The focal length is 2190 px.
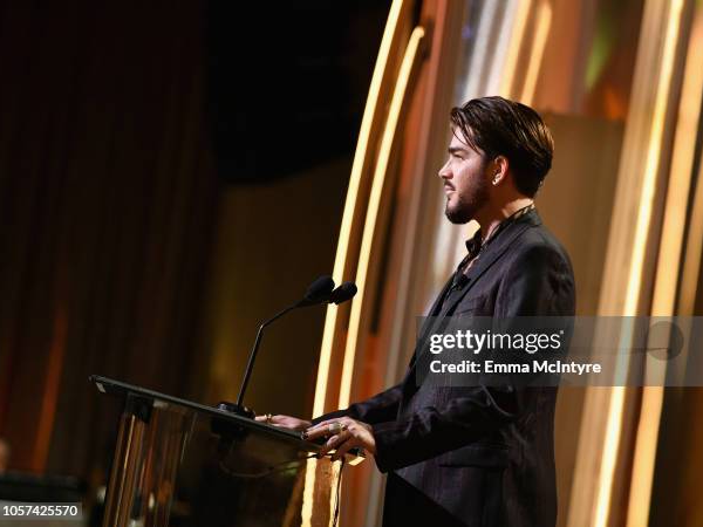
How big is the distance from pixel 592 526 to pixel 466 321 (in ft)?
3.22

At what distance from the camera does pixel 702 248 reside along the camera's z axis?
15.1 feet

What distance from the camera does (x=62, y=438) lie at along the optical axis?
11.7 m

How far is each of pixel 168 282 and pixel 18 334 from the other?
2.94 feet

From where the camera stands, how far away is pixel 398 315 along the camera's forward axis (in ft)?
23.0

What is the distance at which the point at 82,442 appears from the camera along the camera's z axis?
38.2ft

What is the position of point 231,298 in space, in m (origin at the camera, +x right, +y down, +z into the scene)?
(-0.64, 0.18, 11.62)

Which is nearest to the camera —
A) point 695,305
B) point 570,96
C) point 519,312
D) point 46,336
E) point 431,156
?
point 519,312

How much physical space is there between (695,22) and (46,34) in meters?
7.76

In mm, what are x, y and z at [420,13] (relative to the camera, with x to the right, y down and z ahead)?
(222, -810, 7094)

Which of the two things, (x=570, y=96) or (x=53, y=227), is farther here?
(x=53, y=227)

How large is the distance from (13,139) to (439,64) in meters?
5.56

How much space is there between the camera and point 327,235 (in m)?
10.9

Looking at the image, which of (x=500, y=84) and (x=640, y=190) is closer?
(x=640, y=190)

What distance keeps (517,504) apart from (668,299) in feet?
3.43

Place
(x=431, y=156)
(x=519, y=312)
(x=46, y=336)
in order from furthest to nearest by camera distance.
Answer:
(x=46, y=336), (x=431, y=156), (x=519, y=312)

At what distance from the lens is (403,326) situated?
6.96 m

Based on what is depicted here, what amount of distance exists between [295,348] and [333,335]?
4.14 meters

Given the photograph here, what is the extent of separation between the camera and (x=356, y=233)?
662 cm

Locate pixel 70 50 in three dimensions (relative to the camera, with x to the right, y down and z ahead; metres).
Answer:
(-1.56, -1.18, 12.15)

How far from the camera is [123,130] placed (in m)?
12.1

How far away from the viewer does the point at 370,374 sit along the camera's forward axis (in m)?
7.54
